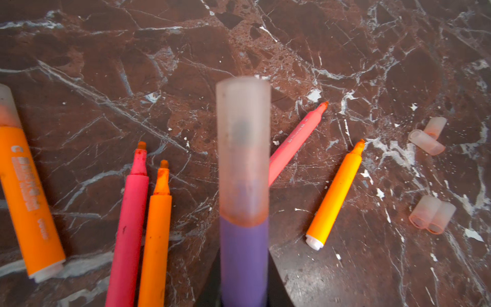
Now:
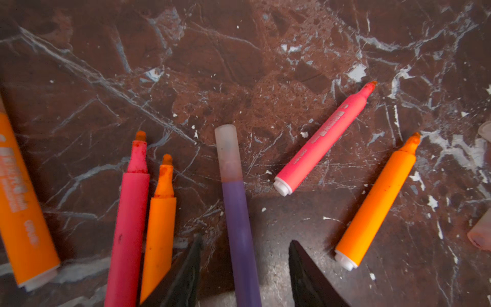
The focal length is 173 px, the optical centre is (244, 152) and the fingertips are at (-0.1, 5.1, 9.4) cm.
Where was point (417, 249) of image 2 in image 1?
[372, 232]
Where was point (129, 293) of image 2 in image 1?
[130, 278]
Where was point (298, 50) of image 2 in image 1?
[268, 78]
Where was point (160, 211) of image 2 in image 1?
[159, 206]
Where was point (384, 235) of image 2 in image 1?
[345, 222]
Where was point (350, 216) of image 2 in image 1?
[316, 207]
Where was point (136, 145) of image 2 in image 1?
[138, 152]
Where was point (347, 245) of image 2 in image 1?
[314, 229]
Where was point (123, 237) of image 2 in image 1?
[127, 228]
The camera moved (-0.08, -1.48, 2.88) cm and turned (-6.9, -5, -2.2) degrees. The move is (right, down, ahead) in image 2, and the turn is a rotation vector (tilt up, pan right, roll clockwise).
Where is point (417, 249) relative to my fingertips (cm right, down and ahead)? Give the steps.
In image 1: (372, 232)
Lens distortion: small
Without the rotation = (372, 232) rotated by (6.9, 5, 2.2) degrees = (387, 218)
Disparity in y = 218 − 249 = -31 px
Pixels from centre = 218 − 152 = 66 px
Depth = (focal length × move down − pixels from centre × move ahead) ÷ disparity = (173 × (-1.48) − 66 × 2.88) ÷ (-31) = (-256.04 − 190.08) ÷ (-31) = -446.12 ÷ (-31) = 14.4 cm
Right of the camera ≈ 14.5 cm
Down from the camera ≈ 7.6 cm
From the fingertips = (right, down, depth) − fingertips = (14.5, 7.6, 14.4) − (-0.1, 5.1, 9.4) = (14.6, 2.5, 5.0) cm
If I closed now, would that point be between the fingertips? no
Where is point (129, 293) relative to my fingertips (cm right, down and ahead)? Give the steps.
In image 1: (130, 278)
Lens distortion: small
Without the rotation = (130, 278) rotated by (6.9, 5, 2.2) degrees = (154, 240)
Disparity in y = 240 − 293 = -53 px
Pixels from centre = 240 − 152 = 88 px
Depth = (focal length × move down − pixels from centre × move ahead) ÷ disparity = (173 × (-1.48) − 88 × 2.88) ÷ (-53) = (-256.04 − 253.44) ÷ (-53) = -509.48 ÷ (-53) = 9.6 cm
Right of the camera ≈ -6.5 cm
Down from the camera ≈ 7.3 cm
From the fingertips = (right, down, depth) − fingertips = (-6.5, 7.3, 9.6) − (-0.1, 5.1, 9.4) = (-6.4, 2.2, 0.2) cm
If I closed now, would that point be between the fingertips? no
